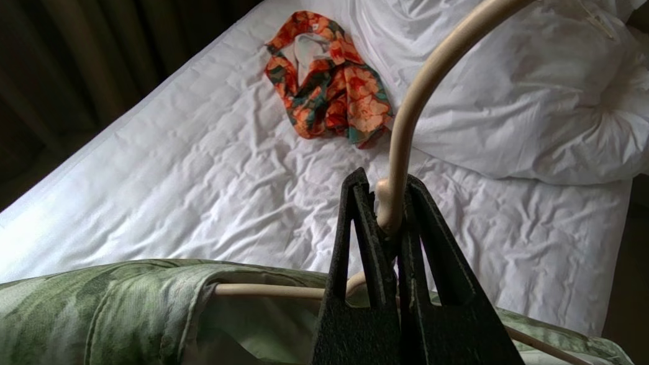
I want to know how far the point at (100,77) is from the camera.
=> The camera is 155.9 cm from the point at (100,77).
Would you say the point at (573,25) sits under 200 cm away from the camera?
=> yes
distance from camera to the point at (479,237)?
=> I'd say 84.8 cm.
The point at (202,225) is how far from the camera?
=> The camera is 84.4 cm from the point at (202,225).
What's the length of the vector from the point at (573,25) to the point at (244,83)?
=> I'd say 79.2 cm.
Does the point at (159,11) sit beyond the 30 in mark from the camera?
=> yes
